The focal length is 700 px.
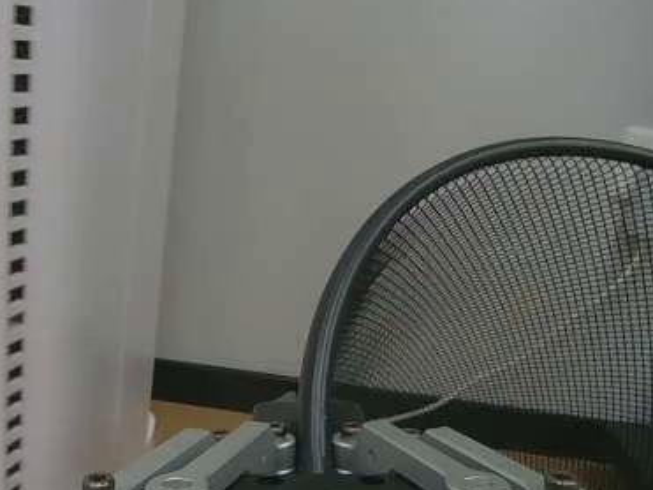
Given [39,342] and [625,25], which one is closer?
[39,342]

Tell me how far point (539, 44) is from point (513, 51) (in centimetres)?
2.7

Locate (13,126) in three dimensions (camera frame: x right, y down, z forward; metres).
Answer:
(-0.135, -0.051, 0.286)

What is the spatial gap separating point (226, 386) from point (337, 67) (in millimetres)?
386

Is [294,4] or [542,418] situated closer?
[294,4]

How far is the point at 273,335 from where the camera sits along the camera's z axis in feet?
2.633

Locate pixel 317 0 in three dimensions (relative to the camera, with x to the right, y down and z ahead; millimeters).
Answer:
(-10, -245, 696)

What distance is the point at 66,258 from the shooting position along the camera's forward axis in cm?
32.4

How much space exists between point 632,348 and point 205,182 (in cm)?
53.1

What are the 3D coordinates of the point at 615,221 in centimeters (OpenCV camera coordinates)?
(33.2, -2.7, 82.6)

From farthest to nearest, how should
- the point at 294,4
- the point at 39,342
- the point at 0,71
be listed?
the point at 294,4 → the point at 39,342 → the point at 0,71

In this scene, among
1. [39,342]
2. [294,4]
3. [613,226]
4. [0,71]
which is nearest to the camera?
[0,71]

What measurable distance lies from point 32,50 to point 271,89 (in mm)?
448

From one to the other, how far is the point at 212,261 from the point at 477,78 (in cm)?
34.6

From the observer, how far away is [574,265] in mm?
823

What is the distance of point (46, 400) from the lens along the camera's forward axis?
1.110 ft

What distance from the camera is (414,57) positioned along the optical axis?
715 mm

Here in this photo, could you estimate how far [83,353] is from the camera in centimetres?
35.4

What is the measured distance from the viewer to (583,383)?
861 millimetres

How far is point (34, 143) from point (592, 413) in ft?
2.439

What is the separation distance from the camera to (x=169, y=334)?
2.602 ft

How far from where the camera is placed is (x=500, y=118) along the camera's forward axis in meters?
0.737

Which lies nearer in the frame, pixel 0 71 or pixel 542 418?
pixel 0 71
